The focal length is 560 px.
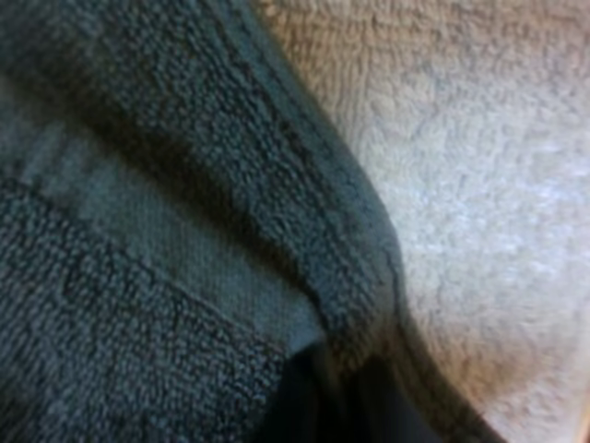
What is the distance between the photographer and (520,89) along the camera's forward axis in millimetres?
100

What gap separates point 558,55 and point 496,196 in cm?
2.6

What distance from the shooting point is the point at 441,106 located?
0.099 meters

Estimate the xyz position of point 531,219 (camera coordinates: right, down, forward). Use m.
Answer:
(0.043, -0.002, 0.106)

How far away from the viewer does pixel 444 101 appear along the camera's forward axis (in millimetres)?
99

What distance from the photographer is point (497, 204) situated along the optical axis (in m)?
0.103

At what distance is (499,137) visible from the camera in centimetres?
10.2

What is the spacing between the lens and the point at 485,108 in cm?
10.0

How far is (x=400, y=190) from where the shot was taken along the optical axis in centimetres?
9.7

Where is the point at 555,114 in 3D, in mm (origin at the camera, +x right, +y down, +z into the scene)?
(45, -21, 102)

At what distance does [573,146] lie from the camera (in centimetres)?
10.4

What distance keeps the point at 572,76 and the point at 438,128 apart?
0.025 meters

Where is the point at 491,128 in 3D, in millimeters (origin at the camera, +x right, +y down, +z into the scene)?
(34, -18, 101)

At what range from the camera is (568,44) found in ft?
0.323

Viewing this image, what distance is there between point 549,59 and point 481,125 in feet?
0.052
